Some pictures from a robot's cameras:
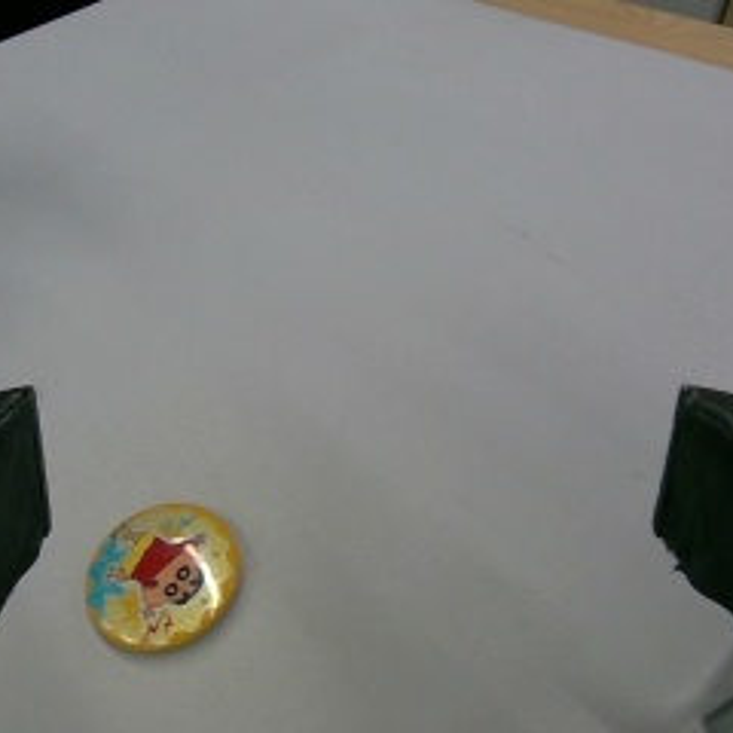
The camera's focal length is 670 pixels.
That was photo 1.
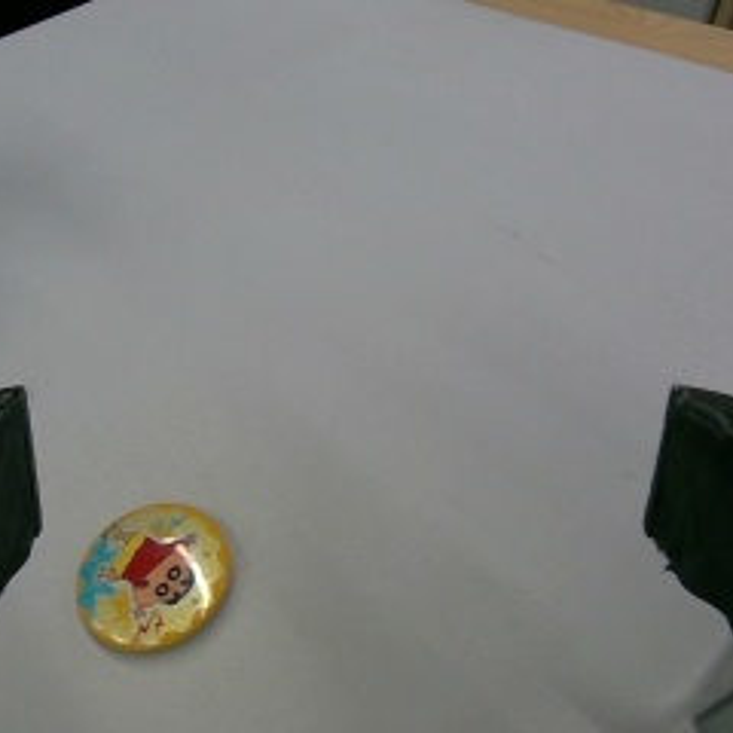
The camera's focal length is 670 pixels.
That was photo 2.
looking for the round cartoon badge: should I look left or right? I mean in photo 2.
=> Left
